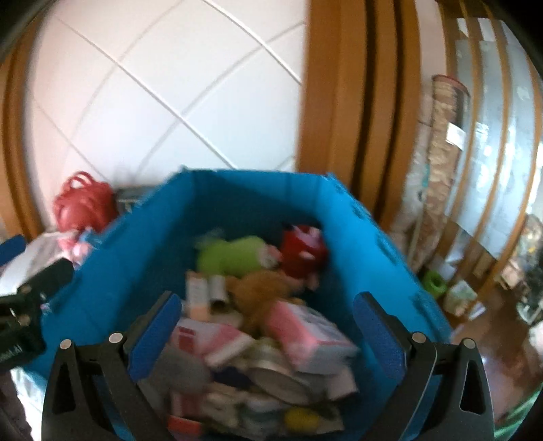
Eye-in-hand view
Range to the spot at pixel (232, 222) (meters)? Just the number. 0.582
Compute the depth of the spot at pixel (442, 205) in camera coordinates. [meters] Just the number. 0.730
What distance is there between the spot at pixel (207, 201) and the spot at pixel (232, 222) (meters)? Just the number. 0.090
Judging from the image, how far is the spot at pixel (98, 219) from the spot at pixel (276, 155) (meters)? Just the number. 0.738
